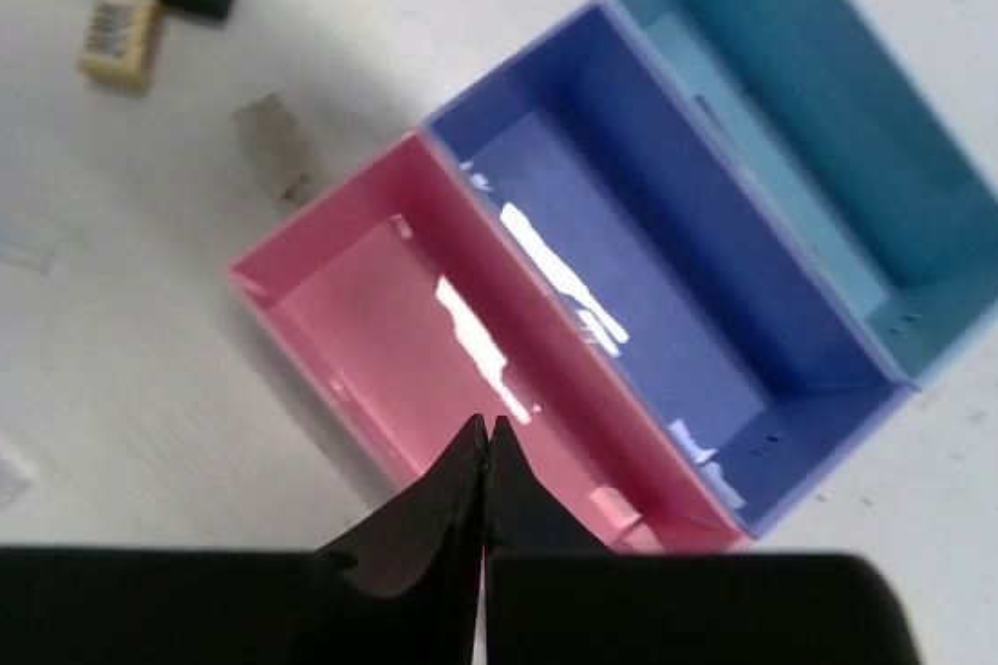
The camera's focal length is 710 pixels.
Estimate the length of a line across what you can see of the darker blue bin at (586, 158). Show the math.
Actual size ≈ 16.5 cm
Edge pixels: (512, 59), (830, 469)
Apparent size = √((830 − 512)² + (469 − 59)²) = 519 px
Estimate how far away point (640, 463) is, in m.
0.269
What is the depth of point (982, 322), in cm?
23.5
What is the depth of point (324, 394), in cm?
20.9
